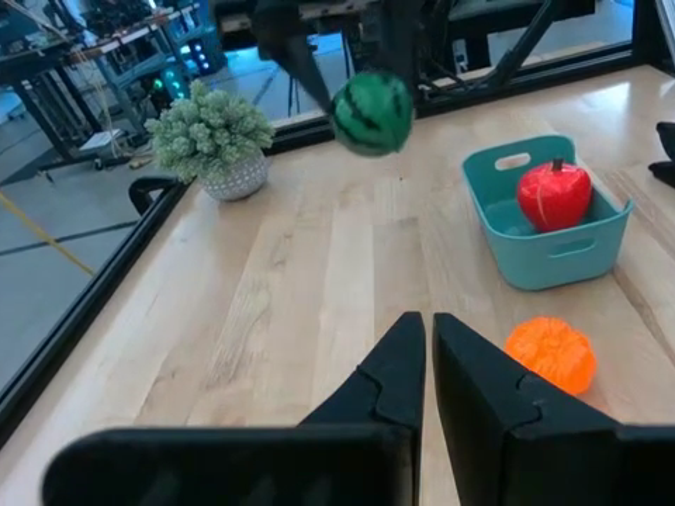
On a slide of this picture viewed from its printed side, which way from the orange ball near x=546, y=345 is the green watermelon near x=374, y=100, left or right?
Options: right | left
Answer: left
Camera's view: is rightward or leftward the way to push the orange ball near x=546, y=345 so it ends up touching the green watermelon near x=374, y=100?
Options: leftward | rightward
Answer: leftward
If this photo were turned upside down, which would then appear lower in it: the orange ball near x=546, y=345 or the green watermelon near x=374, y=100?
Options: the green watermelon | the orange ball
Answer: the green watermelon
